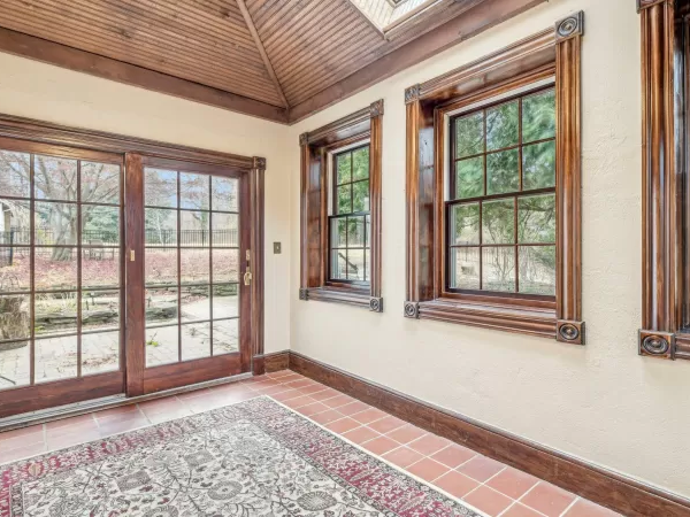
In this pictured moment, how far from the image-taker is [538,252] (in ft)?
7.85

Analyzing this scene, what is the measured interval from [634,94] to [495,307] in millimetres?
1326

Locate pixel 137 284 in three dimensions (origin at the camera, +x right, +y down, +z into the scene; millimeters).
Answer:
(-1716, 216, 3612)

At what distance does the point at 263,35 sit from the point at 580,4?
2523mm

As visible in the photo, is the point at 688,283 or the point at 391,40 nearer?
the point at 688,283

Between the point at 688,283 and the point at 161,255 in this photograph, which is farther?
the point at 161,255

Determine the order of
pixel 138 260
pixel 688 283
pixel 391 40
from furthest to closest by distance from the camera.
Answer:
1. pixel 138 260
2. pixel 391 40
3. pixel 688 283

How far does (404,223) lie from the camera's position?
3.03 meters

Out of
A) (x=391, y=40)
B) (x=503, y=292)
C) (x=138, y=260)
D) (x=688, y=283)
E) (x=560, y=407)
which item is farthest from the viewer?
(x=138, y=260)

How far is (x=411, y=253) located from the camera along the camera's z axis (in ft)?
9.69

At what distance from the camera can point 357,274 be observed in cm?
388

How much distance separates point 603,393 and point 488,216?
4.07 ft

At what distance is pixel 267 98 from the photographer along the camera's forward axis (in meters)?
4.17

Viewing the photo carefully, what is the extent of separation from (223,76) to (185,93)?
0.37 meters

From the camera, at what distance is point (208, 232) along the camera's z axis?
3978 mm

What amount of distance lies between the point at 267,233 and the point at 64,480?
2.51 meters

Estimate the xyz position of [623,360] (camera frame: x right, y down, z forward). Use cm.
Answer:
(132, 48, 187)

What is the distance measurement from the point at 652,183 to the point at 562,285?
63cm

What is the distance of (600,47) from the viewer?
195cm

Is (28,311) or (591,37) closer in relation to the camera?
(591,37)

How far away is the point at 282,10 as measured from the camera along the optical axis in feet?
10.8

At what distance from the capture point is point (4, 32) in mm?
3060

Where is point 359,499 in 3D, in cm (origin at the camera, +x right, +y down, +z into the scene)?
(8, 119, 206)
